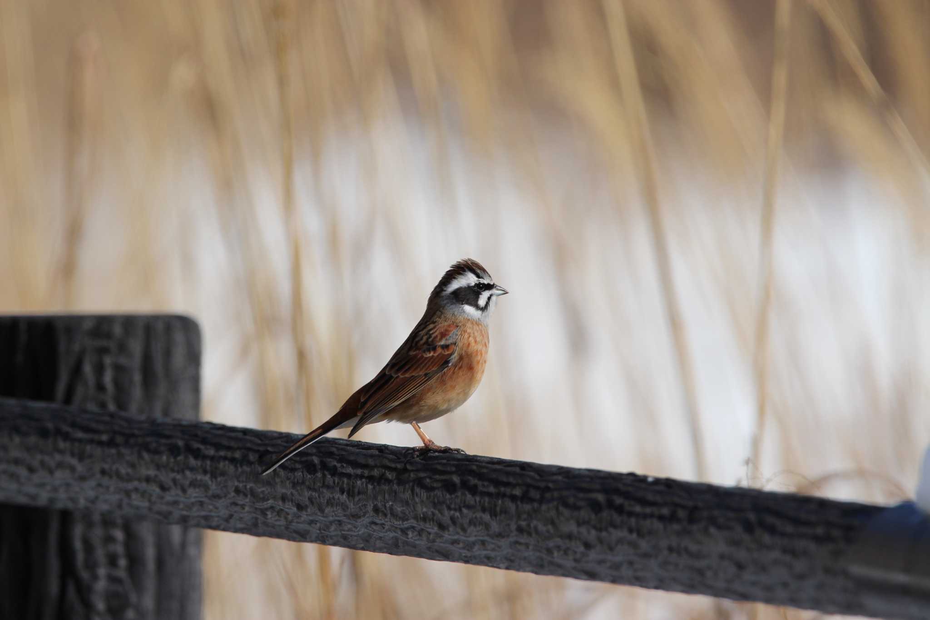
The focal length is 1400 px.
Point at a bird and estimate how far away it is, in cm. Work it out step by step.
Location: (425, 363)
Edge pixels: (265, 474), (497, 285)
Size in pixels = sqrt((497 - 265)^2 + (474 - 285)^2) = 299 px
True size ≈ 15.8 cm
Depth = focal length * true size / size in pixels = 1400 * 15.8 / 299 = 74.0 cm
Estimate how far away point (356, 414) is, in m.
0.689
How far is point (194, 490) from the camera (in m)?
0.722
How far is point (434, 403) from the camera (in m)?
0.734
